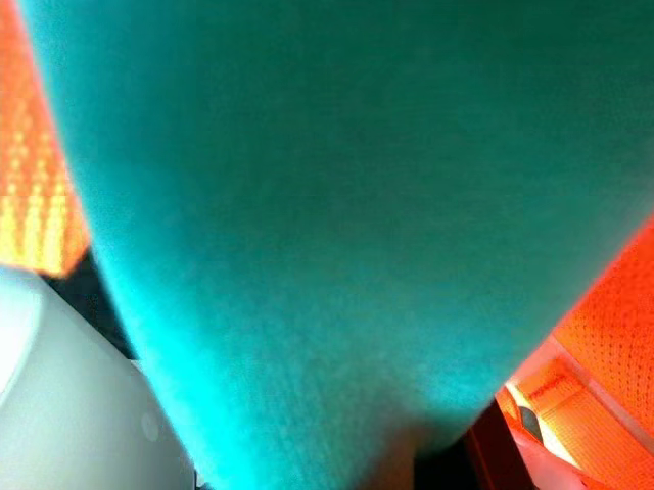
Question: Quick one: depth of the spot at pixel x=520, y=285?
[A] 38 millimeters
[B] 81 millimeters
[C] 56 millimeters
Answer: [C] 56 millimeters

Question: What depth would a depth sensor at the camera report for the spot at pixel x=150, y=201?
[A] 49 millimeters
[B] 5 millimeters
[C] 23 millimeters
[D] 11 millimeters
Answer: [A] 49 millimeters

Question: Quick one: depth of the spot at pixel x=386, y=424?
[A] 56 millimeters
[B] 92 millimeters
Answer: [A] 56 millimeters

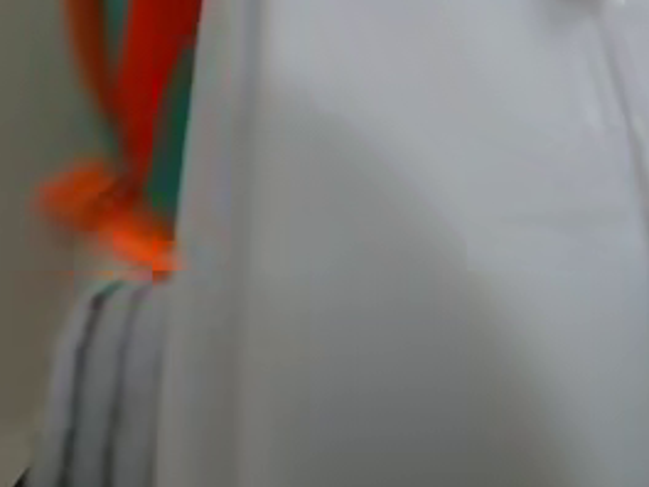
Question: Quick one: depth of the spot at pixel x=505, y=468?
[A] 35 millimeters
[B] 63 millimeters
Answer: [B] 63 millimeters

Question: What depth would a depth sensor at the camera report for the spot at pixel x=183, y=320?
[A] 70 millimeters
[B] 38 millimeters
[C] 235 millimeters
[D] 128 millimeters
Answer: [A] 70 millimeters

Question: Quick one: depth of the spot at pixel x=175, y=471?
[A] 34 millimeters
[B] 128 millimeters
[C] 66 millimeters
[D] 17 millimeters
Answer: [C] 66 millimeters

